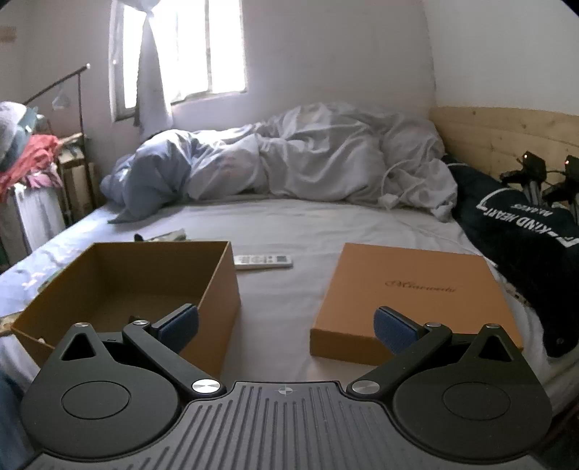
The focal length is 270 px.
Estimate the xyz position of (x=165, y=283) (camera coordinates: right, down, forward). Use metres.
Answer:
(-0.217, 0.069, 0.447)

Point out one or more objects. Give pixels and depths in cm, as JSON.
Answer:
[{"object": "crumpled grey duvet", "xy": [289, 158], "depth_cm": 101.2}, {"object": "flat orange lid", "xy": [409, 289], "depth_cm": 37.7}, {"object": "open brown cardboard box", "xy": [127, 285], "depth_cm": 45.9}, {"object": "white remote", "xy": [263, 261], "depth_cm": 56.7}, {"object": "wooden headboard", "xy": [506, 134], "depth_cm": 71.4}]

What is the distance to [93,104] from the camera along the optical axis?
1301mm

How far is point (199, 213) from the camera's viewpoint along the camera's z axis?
92.8 cm

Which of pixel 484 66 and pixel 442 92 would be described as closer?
pixel 484 66

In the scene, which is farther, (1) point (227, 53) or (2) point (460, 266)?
(1) point (227, 53)

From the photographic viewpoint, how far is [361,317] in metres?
0.335

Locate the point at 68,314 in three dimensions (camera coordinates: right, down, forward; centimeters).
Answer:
(-37.3, 11.9, 34.0)

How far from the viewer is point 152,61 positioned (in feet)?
3.786

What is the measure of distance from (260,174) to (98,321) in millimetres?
789

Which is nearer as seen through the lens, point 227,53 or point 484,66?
point 484,66

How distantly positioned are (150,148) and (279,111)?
758mm

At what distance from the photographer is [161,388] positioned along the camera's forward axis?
2.07 inches

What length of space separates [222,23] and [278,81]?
1.863 ft

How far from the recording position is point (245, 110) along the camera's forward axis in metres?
1.374

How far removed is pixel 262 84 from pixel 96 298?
4.414 feet

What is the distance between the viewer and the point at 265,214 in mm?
867

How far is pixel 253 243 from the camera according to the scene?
2.219 feet
